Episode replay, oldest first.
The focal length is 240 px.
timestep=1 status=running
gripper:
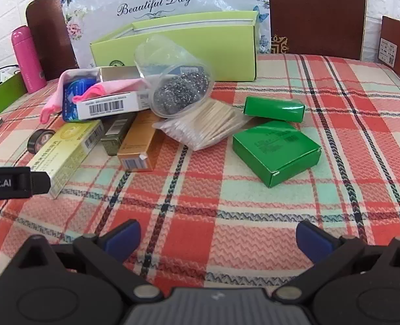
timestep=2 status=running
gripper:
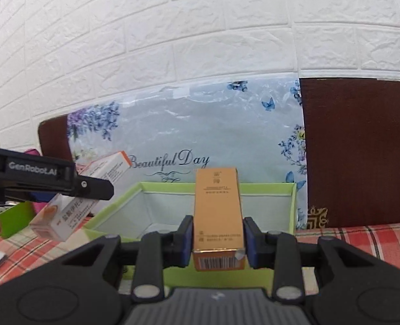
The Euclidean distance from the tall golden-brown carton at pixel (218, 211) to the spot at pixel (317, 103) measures 264 mm.
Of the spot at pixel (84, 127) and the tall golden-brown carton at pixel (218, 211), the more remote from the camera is the spot at pixel (84, 127).
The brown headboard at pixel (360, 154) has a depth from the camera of 307 mm.
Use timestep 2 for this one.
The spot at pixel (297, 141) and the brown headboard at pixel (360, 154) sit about 103 mm from each other.
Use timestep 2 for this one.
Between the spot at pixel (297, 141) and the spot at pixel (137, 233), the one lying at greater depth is the spot at pixel (137, 233).
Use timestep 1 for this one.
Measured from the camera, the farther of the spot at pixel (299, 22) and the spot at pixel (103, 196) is the spot at pixel (299, 22).
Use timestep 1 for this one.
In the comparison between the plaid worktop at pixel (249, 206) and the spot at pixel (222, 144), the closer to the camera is the plaid worktop at pixel (249, 206).
